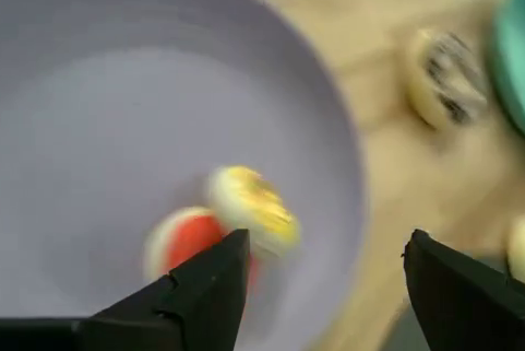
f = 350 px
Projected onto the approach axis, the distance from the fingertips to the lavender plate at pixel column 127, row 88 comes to 0.073 m.
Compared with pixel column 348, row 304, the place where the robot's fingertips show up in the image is higher.
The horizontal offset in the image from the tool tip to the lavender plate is 0.091 m left.
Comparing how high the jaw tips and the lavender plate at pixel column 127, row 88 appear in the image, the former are lower.
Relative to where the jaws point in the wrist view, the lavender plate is 0.043 m up.
